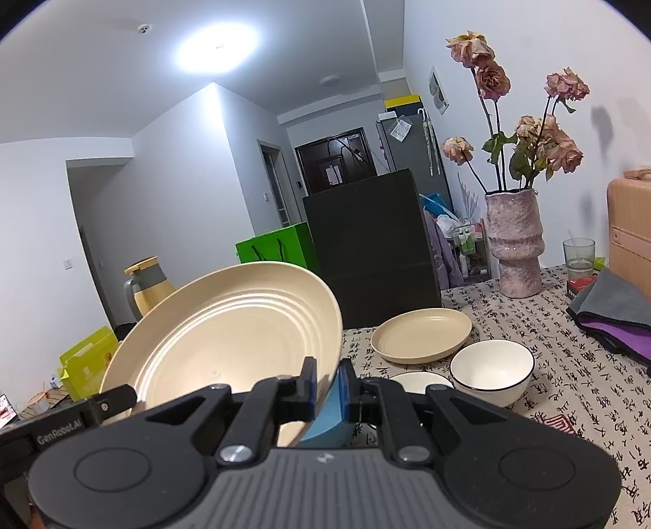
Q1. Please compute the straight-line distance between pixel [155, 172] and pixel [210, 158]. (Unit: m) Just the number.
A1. 0.821

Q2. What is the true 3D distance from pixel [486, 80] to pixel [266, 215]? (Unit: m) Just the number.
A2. 3.210

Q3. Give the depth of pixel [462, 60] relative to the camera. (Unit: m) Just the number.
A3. 0.362

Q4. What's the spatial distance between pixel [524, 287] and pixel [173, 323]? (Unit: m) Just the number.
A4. 0.679

